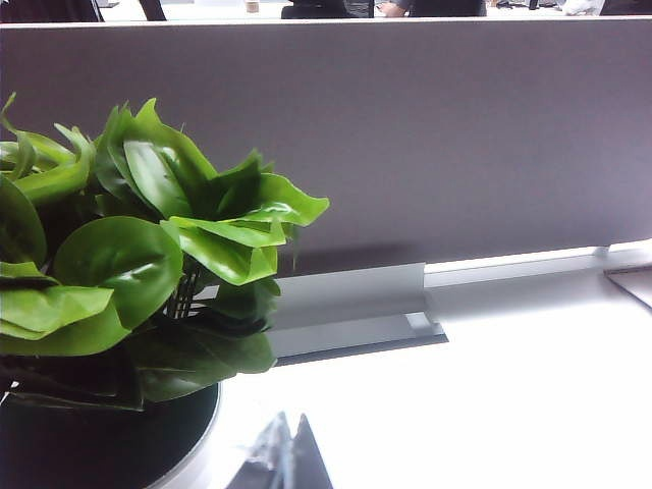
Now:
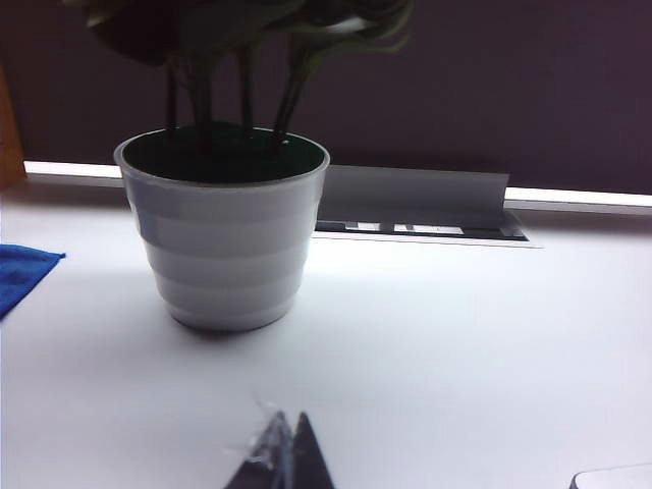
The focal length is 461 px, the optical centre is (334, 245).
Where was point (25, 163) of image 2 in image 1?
out of view
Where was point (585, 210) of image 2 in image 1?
[501, 278]
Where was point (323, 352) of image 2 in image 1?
out of view
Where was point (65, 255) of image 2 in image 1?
out of view
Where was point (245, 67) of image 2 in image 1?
hidden
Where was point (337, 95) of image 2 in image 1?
hidden
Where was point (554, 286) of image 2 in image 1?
[475, 416]
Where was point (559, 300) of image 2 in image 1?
[481, 438]
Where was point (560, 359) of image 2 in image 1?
out of view
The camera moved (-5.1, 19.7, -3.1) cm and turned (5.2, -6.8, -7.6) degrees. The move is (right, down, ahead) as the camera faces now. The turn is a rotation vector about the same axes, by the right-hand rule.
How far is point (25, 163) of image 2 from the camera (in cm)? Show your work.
In image 1: out of view, so can't triangulate
Depth ≈ 65.0 cm
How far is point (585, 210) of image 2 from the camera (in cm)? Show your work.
In image 1: (501, 278)
Lens distortion: small
Without the rotation = (501, 278) rotated by (-5.2, 6.8, 7.6) degrees = (559, 350)
Parallax in y = 350 − 210 = 140 px
Pixels from centre = 350 − 245 = 105 px
Depth = (focal length × move down − pixels from centre × move ahead) ÷ parallax = (461 × 19.7 − 105 × (-3.1)) ÷ 140 = (9081.7 − (-325.5)) ÷ 140 = 9407.2 ÷ 140 = 67.2 cm
